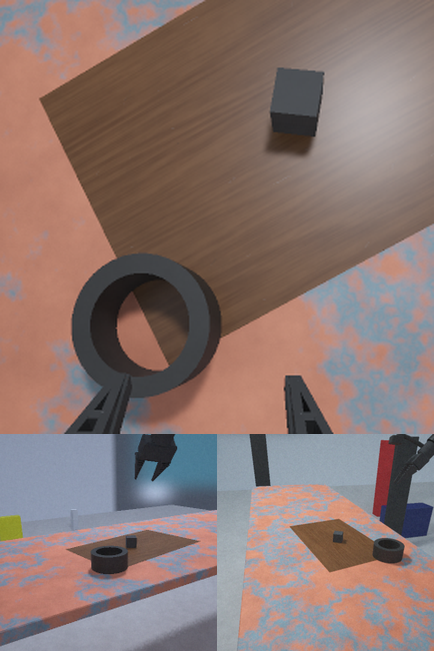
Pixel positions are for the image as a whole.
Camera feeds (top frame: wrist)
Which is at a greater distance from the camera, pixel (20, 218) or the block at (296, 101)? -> Pixel (20, 218) is further away.
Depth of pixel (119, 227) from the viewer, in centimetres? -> It's 40.0 centimetres away.
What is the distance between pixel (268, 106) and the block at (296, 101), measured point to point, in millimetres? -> Approximately 47 millimetres.
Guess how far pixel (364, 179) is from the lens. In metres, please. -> Around 0.368 metres.
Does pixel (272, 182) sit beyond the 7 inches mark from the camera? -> Yes.
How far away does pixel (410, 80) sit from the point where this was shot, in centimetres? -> It's 38.1 centimetres away.
